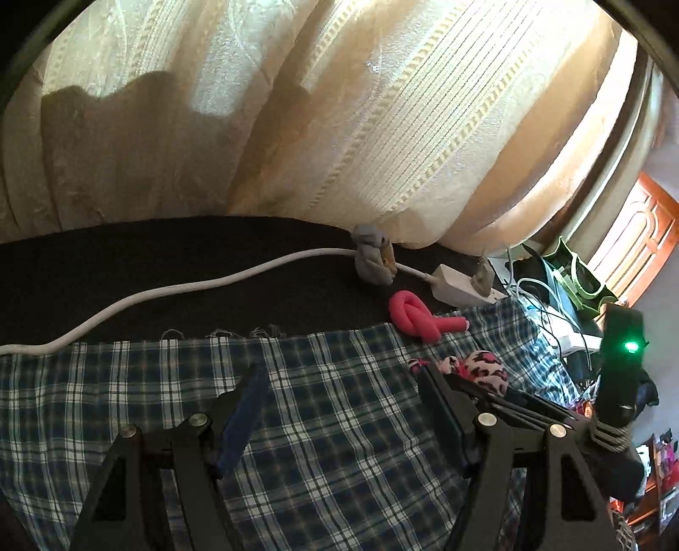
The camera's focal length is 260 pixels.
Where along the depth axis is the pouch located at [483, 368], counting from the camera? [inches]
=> 7.2 in
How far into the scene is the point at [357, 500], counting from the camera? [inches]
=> 5.0 in
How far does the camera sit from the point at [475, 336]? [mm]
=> 288 mm
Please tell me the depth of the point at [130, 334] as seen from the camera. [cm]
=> 13.7 cm
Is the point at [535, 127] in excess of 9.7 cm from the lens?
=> yes
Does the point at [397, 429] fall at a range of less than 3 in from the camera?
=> no
